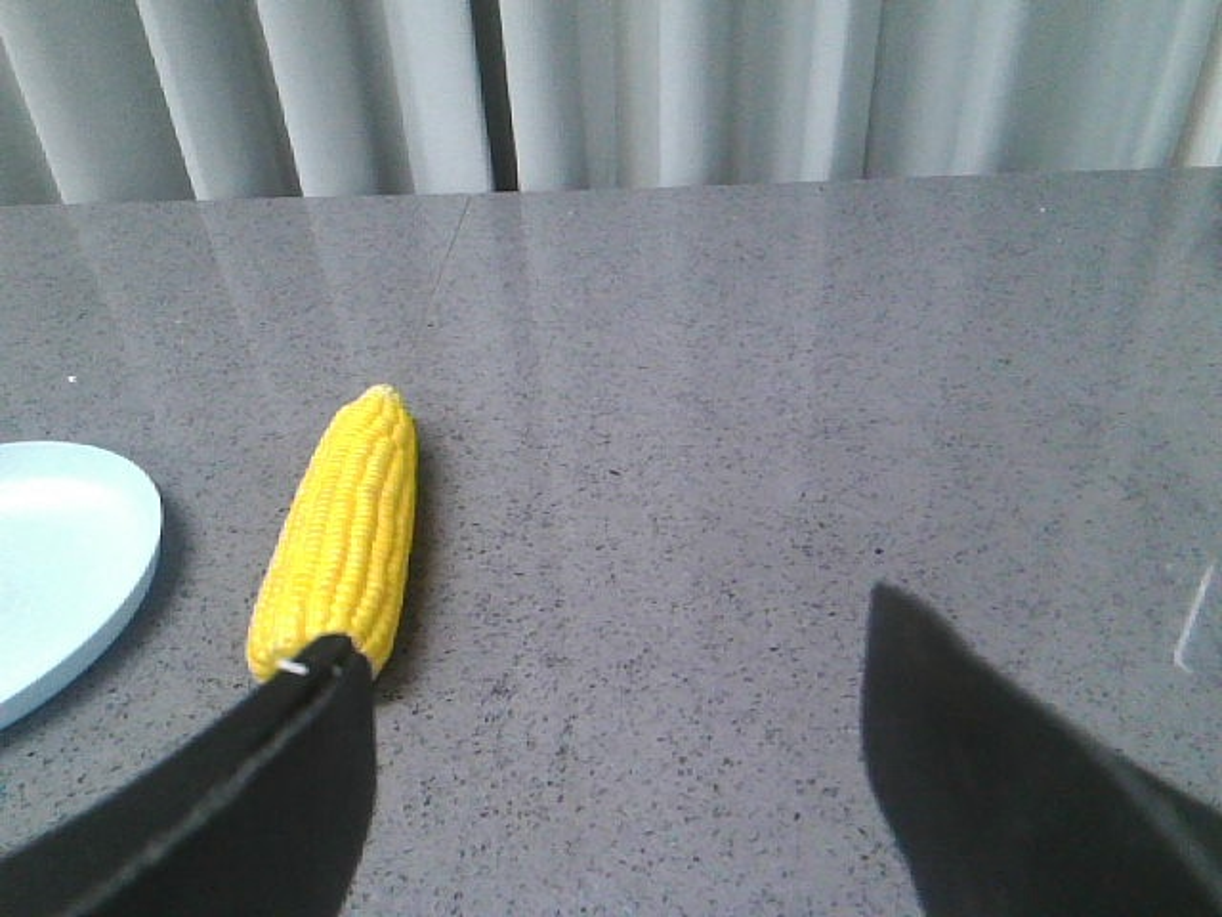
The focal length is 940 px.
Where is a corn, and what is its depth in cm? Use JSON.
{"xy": [337, 572], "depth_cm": 33.8}
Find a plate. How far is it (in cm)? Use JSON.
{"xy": [79, 507], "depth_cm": 43.4}
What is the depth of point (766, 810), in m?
0.305
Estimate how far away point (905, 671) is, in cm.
10.2
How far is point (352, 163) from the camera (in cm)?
75.4
